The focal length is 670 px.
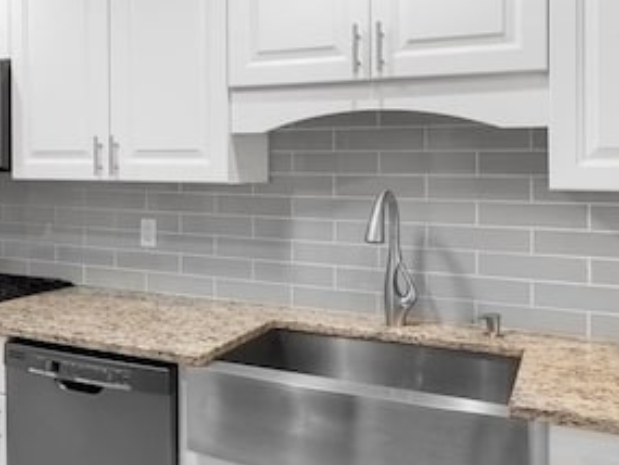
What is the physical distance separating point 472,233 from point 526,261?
0.18 metres

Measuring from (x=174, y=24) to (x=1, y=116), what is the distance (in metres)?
0.81

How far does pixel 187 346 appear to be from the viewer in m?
1.84

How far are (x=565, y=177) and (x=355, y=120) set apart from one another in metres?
0.76

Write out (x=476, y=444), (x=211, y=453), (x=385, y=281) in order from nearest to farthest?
1. (x=476, y=444)
2. (x=211, y=453)
3. (x=385, y=281)

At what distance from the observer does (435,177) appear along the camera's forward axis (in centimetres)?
218

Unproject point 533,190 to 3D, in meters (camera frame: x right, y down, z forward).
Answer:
(0.67, -0.13, 2.07)

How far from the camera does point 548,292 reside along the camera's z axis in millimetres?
2080

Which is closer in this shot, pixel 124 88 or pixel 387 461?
pixel 387 461

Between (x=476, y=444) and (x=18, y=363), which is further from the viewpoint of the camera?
(x=18, y=363)

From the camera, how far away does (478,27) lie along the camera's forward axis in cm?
178

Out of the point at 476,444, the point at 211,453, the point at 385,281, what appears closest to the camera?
the point at 476,444

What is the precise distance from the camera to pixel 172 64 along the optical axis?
7.11ft

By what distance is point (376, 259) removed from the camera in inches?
89.7

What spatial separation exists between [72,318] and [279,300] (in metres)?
0.72

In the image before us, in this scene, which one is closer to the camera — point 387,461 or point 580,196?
point 387,461

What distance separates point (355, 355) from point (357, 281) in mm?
274

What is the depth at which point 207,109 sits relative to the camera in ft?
7.01

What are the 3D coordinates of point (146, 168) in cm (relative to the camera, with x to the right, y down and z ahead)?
(-56, -22, 225)

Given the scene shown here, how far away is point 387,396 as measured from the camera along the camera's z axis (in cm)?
159

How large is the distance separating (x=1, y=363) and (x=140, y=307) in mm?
491

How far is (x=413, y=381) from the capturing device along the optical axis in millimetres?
2075

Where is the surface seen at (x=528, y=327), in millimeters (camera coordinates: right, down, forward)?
(658, 282, 2108)
